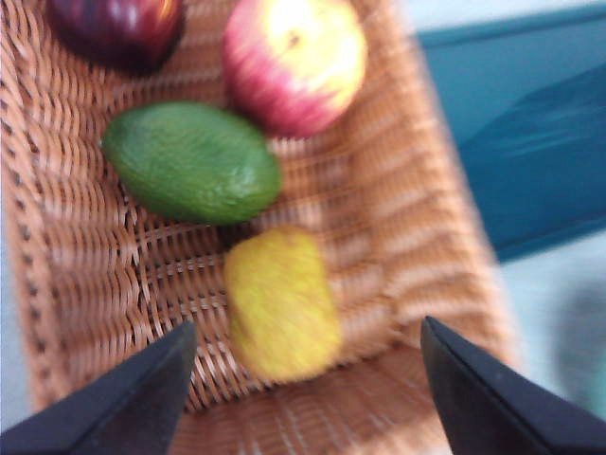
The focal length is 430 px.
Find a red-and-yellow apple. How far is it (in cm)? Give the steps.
Pixel: (294, 58)
Edges: (223, 69), (365, 69)
Size in pixels = 365 - 223 = 142 px
True size ≈ 6.6 cm
Distance = focal length * true size / size in pixels = 430 * 6.6 / 142 = 20.0 cm
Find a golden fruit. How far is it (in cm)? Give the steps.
Pixel: (281, 303)
Edges: (259, 234), (299, 380)
Size in pixels = sqrt((299 - 259)^2 + (380 - 234)^2) = 151 px
True size ≈ 6.7 cm
Distance = focal length * true size / size in pixels = 430 * 6.7 / 151 = 19.1 cm
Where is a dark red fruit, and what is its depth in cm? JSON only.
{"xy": [119, 28], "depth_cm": 19.8}
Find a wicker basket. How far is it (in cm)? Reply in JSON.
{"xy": [380, 218], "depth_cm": 24.0}
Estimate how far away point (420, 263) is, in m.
0.22
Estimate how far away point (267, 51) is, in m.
0.19
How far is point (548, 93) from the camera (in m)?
0.30
